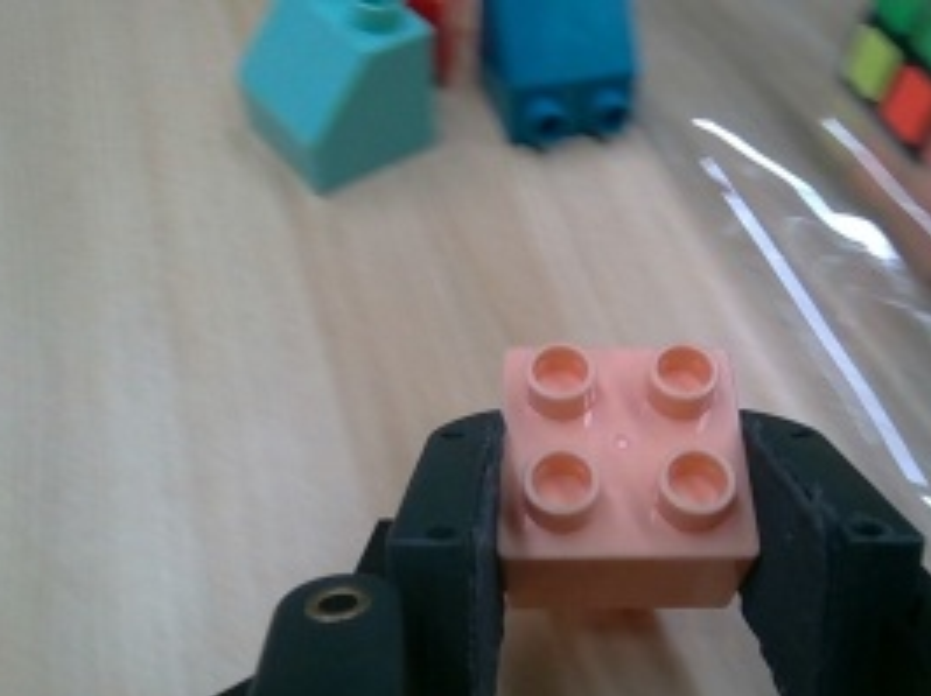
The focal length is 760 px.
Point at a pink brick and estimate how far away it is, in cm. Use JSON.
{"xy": [624, 491], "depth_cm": 8.2}
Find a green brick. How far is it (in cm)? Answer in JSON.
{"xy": [873, 50], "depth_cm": 19.3}
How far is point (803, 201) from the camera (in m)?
0.180
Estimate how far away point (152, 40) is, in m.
0.191
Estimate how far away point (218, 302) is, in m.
0.149
